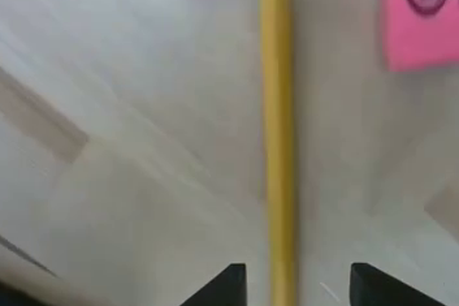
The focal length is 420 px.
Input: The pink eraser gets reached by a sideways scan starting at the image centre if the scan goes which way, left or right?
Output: right
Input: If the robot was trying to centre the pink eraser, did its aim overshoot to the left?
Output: yes
